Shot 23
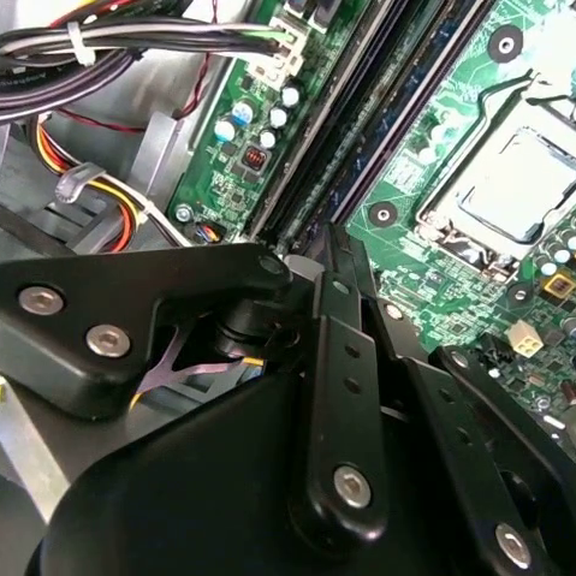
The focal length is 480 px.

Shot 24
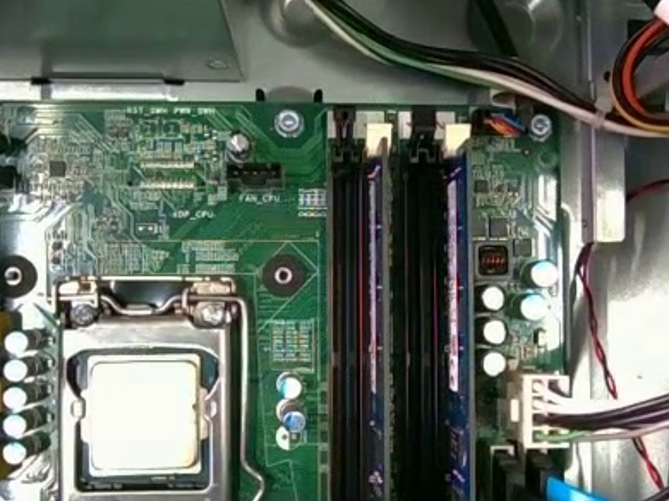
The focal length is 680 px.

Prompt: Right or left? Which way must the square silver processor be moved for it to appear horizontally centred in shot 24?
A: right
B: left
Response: A

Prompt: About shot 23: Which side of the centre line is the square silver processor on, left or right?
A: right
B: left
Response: A

